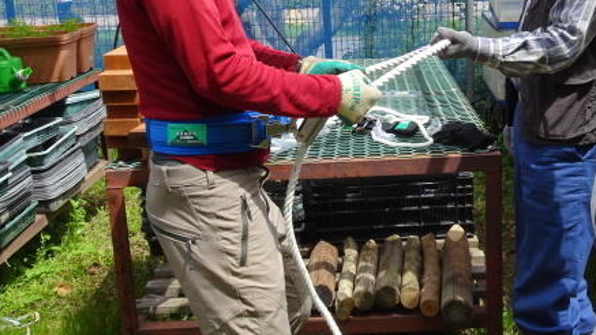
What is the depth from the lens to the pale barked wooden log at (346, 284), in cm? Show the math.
Edges: (349, 238), (342, 321)
Physical span across the line of sight: about 37.2 cm
Span in pixels = sqrt((349 - 342)^2 + (321 - 238)^2) = 83 px
Focal length: about 730 px
Distance = focal length * physical span / span in pixels = 730 * 37.2 / 83 = 327.2 cm
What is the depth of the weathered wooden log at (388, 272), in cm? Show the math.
Edges: (392, 235), (386, 309)
Physical span across the line of sight: about 33.7 cm
Span in pixels = sqrt((392 - 386)^2 + (309 - 235)^2) = 74 px
Distance = focal length * physical span / span in pixels = 730 * 33.7 / 74 = 332.4 cm
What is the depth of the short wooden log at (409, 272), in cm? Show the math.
Edges: (414, 235), (409, 309)
Physical span across the line of sight: about 34.1 cm
Span in pixels = sqrt((414 - 409)^2 + (309 - 235)^2) = 74 px
Distance = focal length * physical span / span in pixels = 730 * 34.1 / 74 = 336.4 cm
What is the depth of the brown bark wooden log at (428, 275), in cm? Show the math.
Edges: (432, 234), (429, 317)
Physical span across the line of sight: about 37.3 cm
Span in pixels = sqrt((432 - 429)^2 + (317 - 234)^2) = 83 px
Distance = focal length * physical span / span in pixels = 730 * 37.3 / 83 = 328.1 cm
